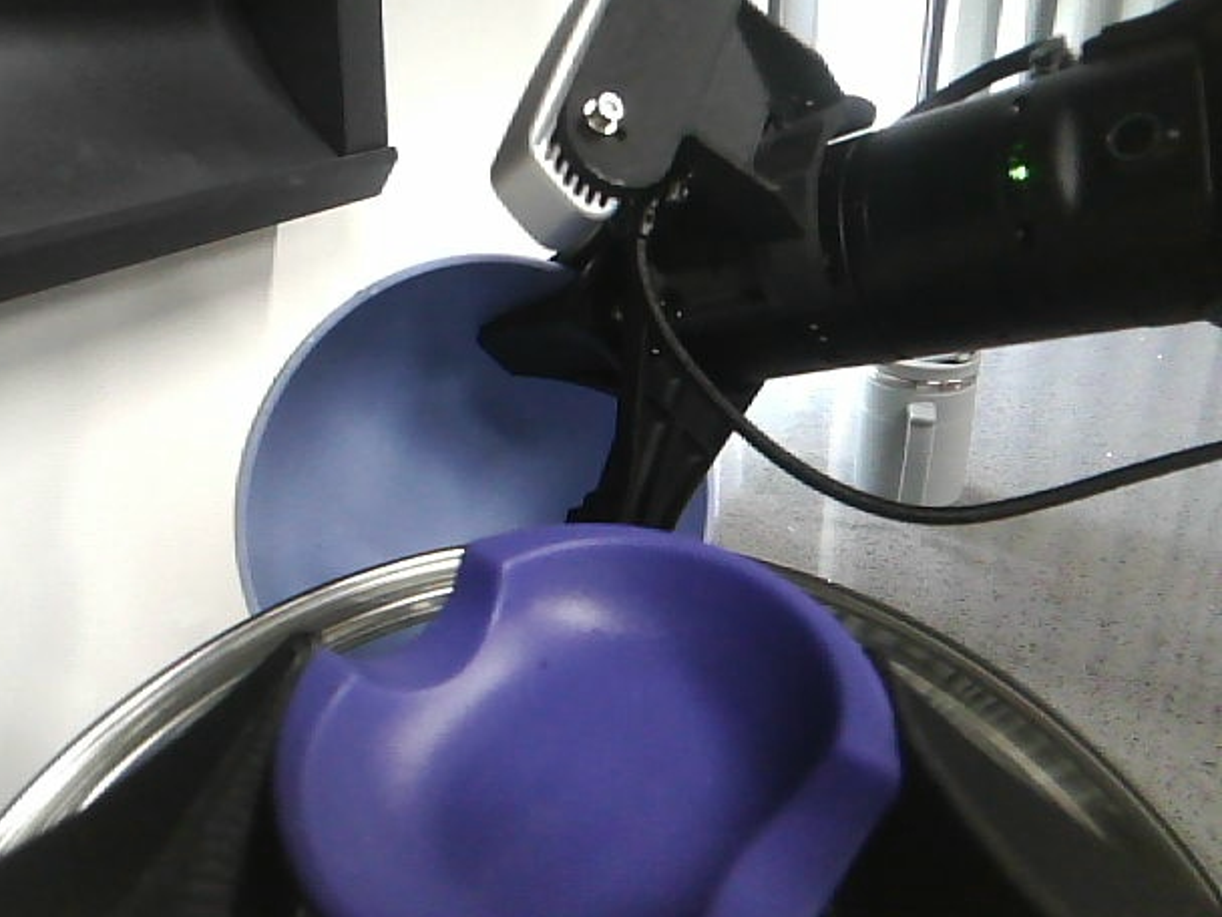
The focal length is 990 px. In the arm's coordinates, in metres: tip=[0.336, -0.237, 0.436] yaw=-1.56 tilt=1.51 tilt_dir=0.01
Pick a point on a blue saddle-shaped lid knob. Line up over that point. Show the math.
Blue saddle-shaped lid knob: pixel (630, 749)
Where the gripper would land: (576, 708)
Offset right in the picture ≈ 0.006 m
Offset up in the picture ≈ -0.017 m
Picture right, in the arm's axes = (cos(yaw), sin(yaw)) = (cos(-1.56), sin(-1.56)) = (0.011, -1.000)
Picture up, in the arm's axes = (-sin(yaw), cos(yaw)) = (1.000, 0.011)
Move = offset right × picture right + offset up × picture up = 0.006 × (0.011, -1.000) + (-0.017) × (1.000, 0.011) = (-0.017, -0.006) m
Goal = tip + move = (0.336, -0.237) + (-0.017, -0.006) = (0.319, -0.243) m
Length of the move = √((-0.017)² + (-0.006)²) = 0.018 m
Lined up before the move (within 0.02 m)? 0.018 < 0.02, so yes
